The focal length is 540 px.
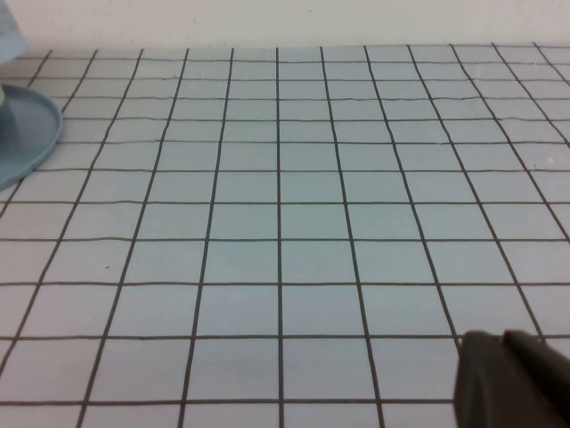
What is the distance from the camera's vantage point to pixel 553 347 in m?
0.300

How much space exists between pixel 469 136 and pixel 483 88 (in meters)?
0.091

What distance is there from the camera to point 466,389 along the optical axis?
10.7cm

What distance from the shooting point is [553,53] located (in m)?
0.576

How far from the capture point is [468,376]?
105 mm

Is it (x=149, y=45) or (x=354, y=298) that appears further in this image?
(x=149, y=45)

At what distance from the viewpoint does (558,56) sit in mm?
573

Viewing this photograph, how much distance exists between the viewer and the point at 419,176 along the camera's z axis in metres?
0.411

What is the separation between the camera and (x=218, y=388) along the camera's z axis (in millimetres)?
275

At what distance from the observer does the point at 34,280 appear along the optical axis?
0.325 metres

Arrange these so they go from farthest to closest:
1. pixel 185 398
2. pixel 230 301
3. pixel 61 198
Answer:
pixel 61 198 > pixel 230 301 > pixel 185 398

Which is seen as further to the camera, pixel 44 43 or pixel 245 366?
pixel 44 43

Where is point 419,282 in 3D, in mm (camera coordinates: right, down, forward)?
(87, 38, 332)

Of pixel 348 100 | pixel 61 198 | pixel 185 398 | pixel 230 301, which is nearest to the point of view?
pixel 185 398

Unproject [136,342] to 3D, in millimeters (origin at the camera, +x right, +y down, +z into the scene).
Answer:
(-77, 66, 294)

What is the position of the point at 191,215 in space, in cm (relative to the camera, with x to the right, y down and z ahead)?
(-6.0, -0.4, 37.2)

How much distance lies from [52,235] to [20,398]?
0.117m

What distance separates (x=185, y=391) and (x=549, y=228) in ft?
0.867

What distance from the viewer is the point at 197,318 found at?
307 millimetres

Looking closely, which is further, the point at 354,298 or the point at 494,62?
the point at 494,62

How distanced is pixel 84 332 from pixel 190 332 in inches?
2.27

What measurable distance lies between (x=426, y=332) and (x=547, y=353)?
0.210 meters
